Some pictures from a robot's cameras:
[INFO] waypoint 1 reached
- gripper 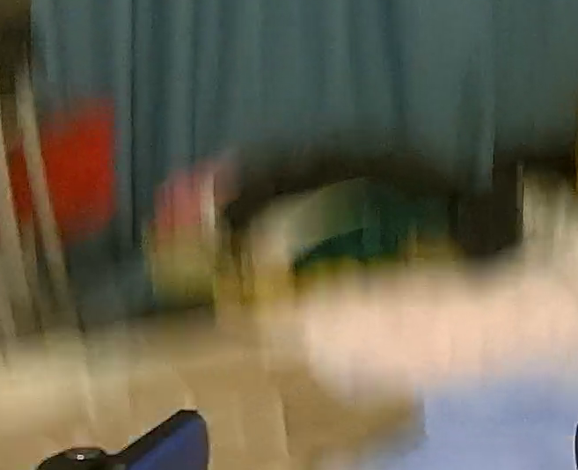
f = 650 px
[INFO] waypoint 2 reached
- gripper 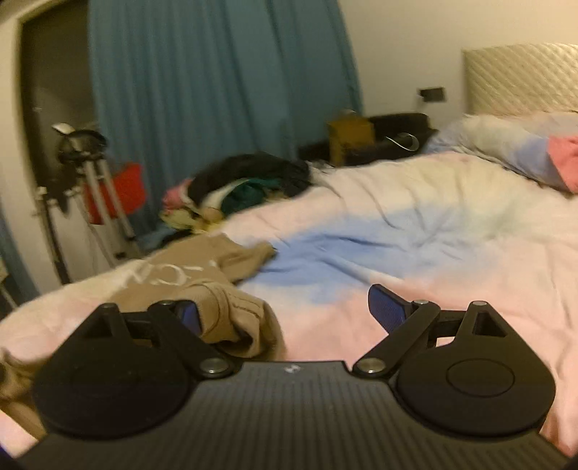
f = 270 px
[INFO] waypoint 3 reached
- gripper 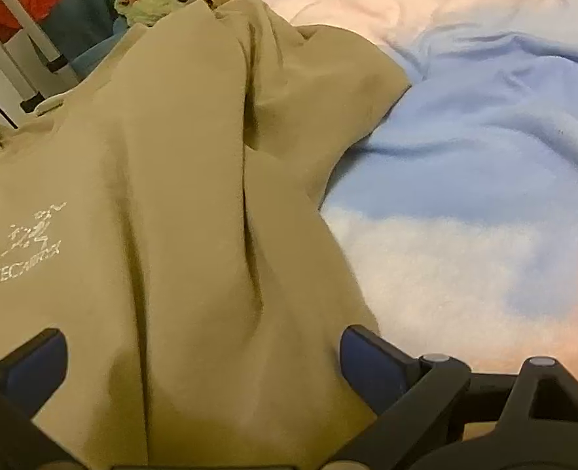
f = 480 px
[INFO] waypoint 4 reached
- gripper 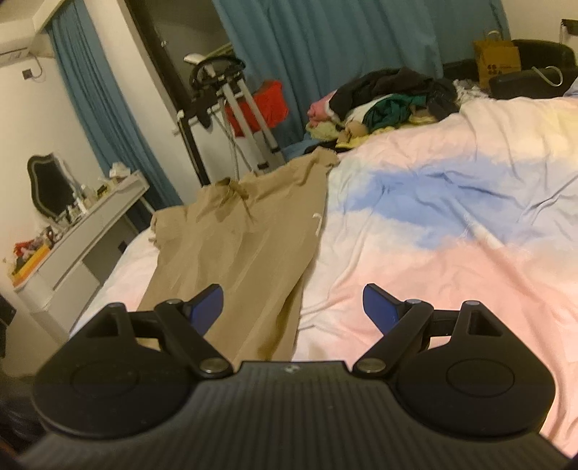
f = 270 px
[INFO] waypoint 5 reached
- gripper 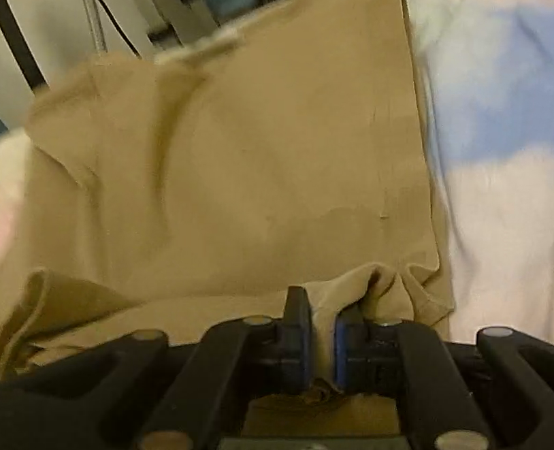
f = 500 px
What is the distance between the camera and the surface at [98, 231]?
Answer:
23.8 cm
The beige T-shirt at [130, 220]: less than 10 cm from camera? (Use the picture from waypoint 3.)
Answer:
No
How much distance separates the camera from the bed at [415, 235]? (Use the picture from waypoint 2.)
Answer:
39.5 cm
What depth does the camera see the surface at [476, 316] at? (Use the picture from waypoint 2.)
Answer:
7.1 cm
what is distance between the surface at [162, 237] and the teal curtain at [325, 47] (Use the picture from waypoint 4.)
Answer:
131.4 cm
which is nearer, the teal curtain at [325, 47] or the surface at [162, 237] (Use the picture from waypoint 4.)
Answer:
The surface at [162, 237]
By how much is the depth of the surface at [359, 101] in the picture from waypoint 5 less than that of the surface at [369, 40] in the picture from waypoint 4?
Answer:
98.9 cm
